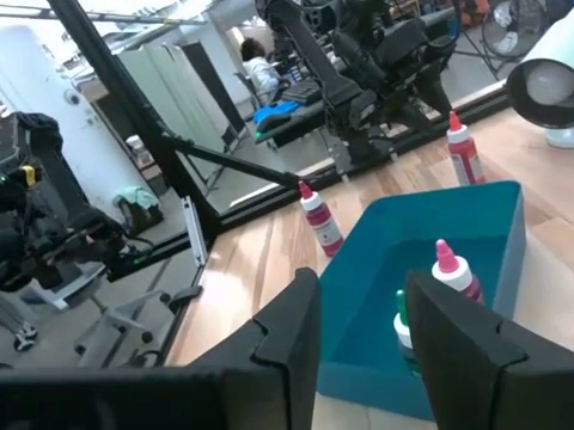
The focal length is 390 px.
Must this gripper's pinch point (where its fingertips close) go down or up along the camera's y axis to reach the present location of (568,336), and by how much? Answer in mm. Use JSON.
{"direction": "down", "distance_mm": 80}

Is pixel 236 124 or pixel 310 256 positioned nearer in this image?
pixel 310 256

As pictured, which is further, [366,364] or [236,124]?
[236,124]

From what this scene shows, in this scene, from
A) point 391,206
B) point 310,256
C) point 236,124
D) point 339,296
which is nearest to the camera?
point 339,296

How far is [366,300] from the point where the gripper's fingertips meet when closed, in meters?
0.36

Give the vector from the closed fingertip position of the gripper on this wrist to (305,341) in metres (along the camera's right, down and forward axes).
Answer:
(-0.018, 0.005, -0.033)

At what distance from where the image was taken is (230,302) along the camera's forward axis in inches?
23.69

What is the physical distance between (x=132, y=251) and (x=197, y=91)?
449.6 centimetres

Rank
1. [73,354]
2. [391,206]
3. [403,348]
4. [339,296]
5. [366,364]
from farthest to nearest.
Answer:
1. [73,354]
2. [391,206]
3. [339,296]
4. [366,364]
5. [403,348]

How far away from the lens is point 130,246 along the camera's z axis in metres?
0.95

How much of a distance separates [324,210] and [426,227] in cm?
14.1

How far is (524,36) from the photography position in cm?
346.1

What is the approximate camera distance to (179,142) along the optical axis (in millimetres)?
786

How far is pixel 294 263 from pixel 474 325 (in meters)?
0.54

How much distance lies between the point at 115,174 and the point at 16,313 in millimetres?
1751

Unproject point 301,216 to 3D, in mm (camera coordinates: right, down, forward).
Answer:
(31, 4, 744)

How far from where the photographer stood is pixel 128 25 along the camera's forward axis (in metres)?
4.56

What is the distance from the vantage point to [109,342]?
8.770ft

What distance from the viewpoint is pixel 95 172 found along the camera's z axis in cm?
427.4

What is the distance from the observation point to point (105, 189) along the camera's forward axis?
4323 millimetres

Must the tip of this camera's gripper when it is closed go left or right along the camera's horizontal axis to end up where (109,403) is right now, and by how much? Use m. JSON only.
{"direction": "left", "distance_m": 0.038}

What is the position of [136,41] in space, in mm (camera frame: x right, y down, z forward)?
(-1698, -1988, 4615)

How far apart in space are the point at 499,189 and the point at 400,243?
5.96 inches

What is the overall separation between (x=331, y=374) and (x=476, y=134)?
0.56 m

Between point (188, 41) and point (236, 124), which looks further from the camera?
point (236, 124)

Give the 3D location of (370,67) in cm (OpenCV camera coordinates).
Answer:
(11.5, -20.3, 52.5)

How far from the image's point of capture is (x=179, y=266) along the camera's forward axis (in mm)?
3228
